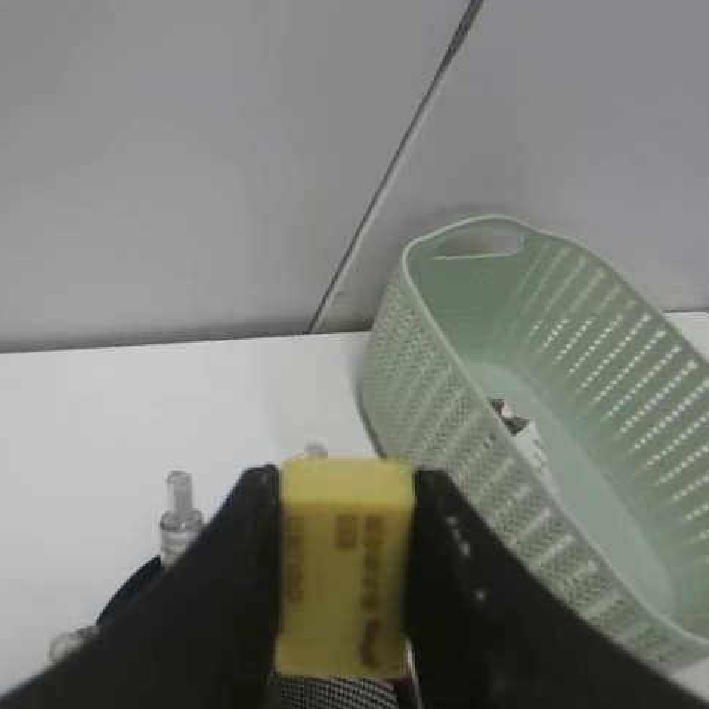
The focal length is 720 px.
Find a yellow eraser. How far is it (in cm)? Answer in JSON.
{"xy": [343, 578], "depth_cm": 10.6}
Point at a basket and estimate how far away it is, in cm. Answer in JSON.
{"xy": [564, 445], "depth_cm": 41.4}
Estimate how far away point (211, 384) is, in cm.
35.9
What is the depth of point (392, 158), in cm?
34.7
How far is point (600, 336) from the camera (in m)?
0.404
